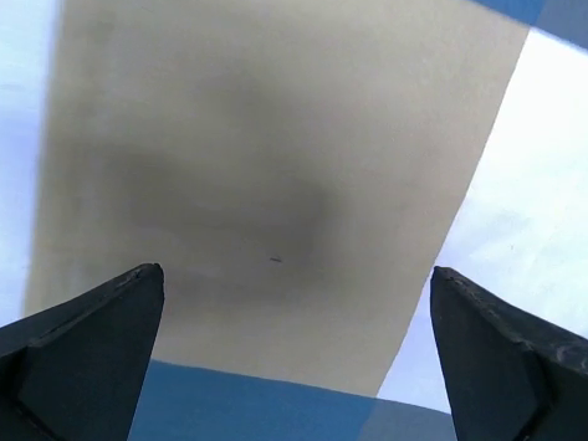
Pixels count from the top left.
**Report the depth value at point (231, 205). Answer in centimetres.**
It's about 21.3cm away.

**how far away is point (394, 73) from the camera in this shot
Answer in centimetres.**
About 19.8cm from the camera.

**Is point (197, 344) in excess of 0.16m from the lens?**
yes

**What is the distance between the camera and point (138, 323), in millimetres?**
It's about 132mm away.

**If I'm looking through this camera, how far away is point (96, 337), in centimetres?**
10.7cm, roughly.

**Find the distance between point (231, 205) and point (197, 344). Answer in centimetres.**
Close to 7.5cm.

